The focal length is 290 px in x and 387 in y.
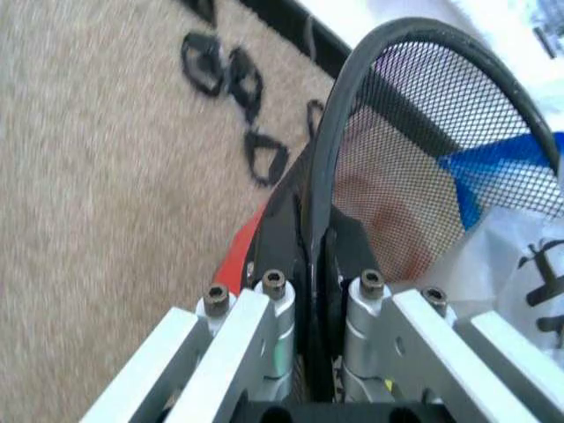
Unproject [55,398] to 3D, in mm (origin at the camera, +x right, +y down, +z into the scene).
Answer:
(-201, 125, 251)

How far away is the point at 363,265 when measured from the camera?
98 mm

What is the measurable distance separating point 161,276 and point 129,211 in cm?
6.1

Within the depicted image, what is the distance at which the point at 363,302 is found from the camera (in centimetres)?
8.7

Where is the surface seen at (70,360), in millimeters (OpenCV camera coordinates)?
(-194, 103, 259)

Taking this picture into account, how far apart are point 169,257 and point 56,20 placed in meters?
0.215

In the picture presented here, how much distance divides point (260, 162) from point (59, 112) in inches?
8.66

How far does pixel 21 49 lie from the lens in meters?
0.273

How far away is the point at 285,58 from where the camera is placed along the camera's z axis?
16.79 inches

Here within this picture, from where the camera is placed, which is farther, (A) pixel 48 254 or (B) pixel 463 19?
(B) pixel 463 19

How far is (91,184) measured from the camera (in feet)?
0.937

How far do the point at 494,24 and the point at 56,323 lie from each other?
48.2 cm

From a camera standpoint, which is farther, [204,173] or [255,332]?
[204,173]

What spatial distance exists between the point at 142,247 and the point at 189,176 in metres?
0.079

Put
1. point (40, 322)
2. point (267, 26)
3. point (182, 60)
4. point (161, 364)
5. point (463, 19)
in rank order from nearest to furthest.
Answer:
1. point (161, 364)
2. point (40, 322)
3. point (463, 19)
4. point (182, 60)
5. point (267, 26)

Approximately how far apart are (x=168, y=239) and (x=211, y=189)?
66 mm

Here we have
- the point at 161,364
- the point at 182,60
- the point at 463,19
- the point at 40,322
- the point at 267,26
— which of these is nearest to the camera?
the point at 161,364

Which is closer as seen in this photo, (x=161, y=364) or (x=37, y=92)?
(x=161, y=364)

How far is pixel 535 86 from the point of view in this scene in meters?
0.326

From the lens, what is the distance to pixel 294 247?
4.15 inches

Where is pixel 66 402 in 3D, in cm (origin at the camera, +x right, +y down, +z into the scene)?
(-19.4, 12.9, 25.4)

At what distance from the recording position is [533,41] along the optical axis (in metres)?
0.301

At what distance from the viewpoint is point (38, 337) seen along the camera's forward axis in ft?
0.819
